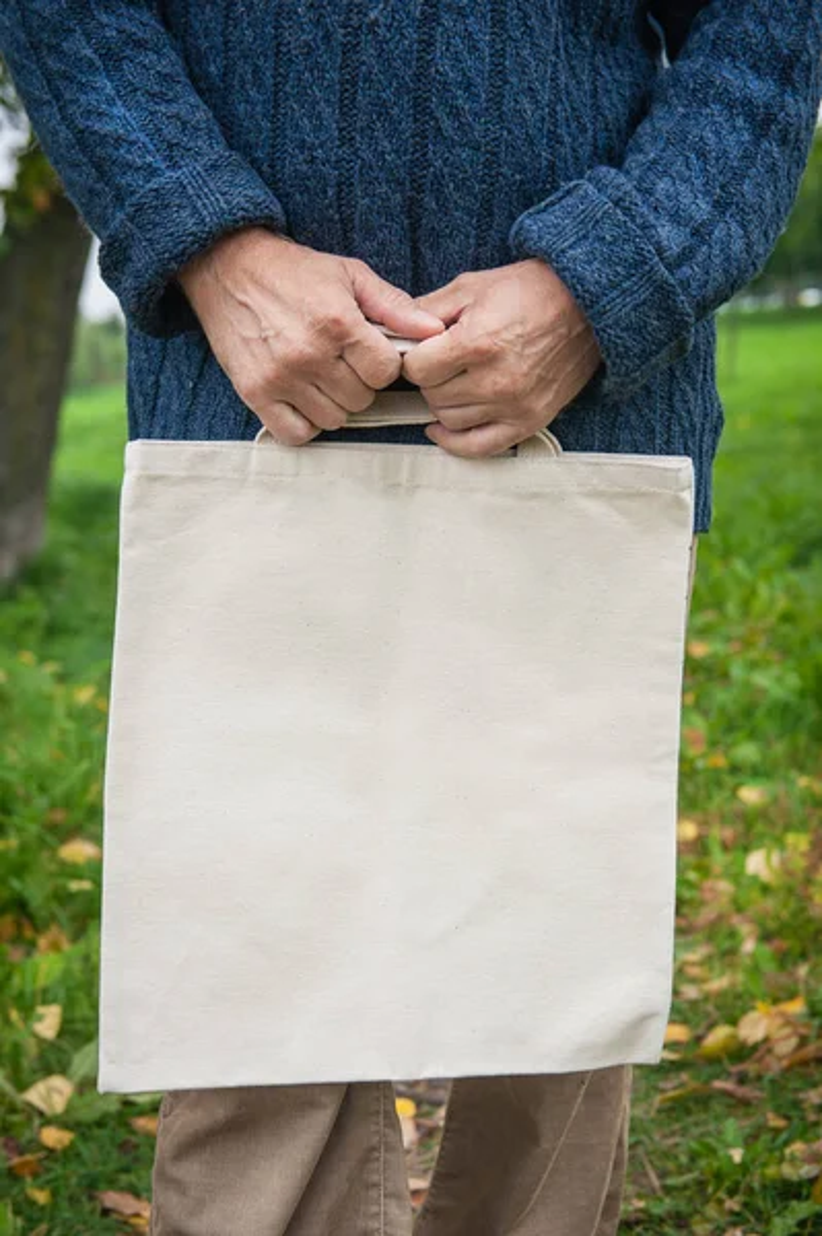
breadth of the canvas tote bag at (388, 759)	0.37 m
